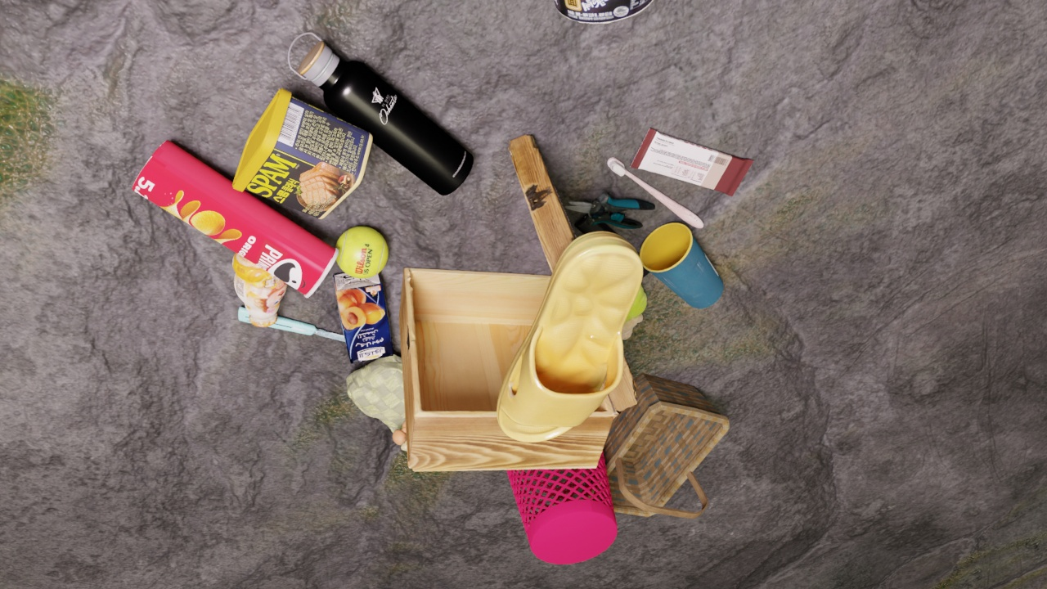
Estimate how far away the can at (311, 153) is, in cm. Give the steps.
Edges: (251, 131), (357, 186)
Real size across the view ≈ 13.1 cm
Apparent size = √((357 - 251)² + (186 - 131)²) = 119 px
Focal length ≈ 750 px
Distance from the camera = focal length · real size / apparent size = 750 · 13.1 / 119 = 82.6 cm
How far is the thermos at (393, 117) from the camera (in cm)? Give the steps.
Edges: (303, 56), (466, 179)
Real size across the view ≈ 22.6 cm
Apparent size = √((466 - 303)² + (179 - 56)²) = 204 px
Distance from the camera = focal length · real size / apparent size = 750 · 22.6 / 204 = 83.1 cm
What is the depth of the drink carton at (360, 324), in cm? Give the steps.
Edges: (345, 273), (360, 362)
Real size across the view ≈ 12.1 cm
Apparent size = √((360 - 345)² + (362 - 273)²) = 90 px
Distance from the camera = focal length · real size / apparent size = 750 · 12.1 / 90 = 100.8 cm
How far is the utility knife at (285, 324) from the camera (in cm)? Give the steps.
Edges: (237, 312), (345, 341)
Real size across the view ≈ 15.2 cm
Apparent size = √((345 - 237)² + (341 - 312)²) = 112 px
Distance from the camera = focal length · real size / apparent size = 750 · 15.2 / 112 = 101.8 cm
